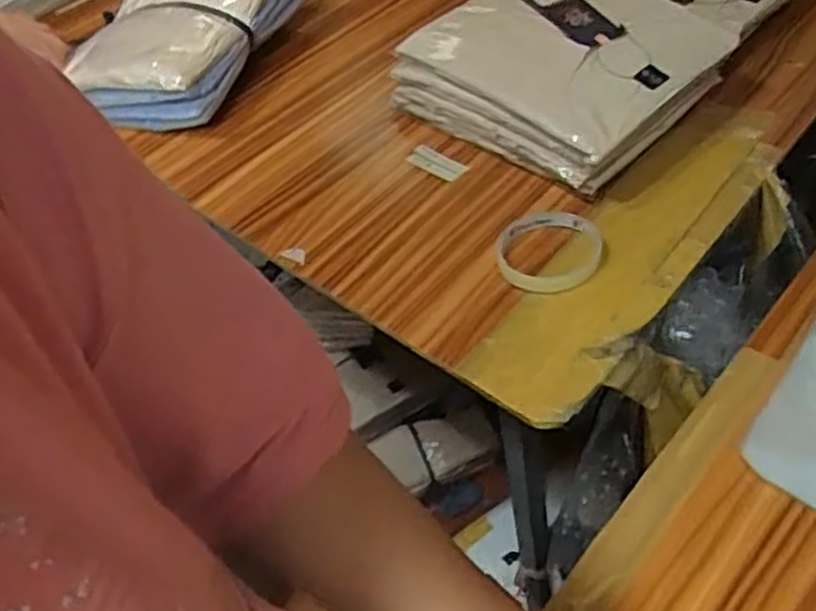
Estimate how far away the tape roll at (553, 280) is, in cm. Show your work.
Endpoints: (495, 252), (603, 252)
True size ≈ 8.7 cm
Size in pixels = 603 − 495 = 108 px
Focal length ≈ 790 px
Distance from the camera = focal length × true size ÷ size in pixels = 790 × 8.7 ÷ 108 = 63.6 cm
